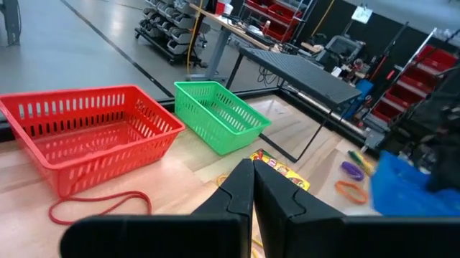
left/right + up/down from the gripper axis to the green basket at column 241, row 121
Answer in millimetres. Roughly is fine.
You'd move 8 millimeters right and 79 millimeters down.
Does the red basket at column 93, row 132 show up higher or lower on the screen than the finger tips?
The red basket at column 93, row 132 is higher in the 2D image.
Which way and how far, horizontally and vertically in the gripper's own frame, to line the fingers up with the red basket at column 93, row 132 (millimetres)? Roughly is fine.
It's 190 millimeters left and 49 millimeters down in the gripper's frame.
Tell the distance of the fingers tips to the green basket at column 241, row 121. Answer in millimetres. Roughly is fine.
338 millimeters in a straight line.
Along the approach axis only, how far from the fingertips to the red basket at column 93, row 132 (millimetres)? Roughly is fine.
184 millimeters more.
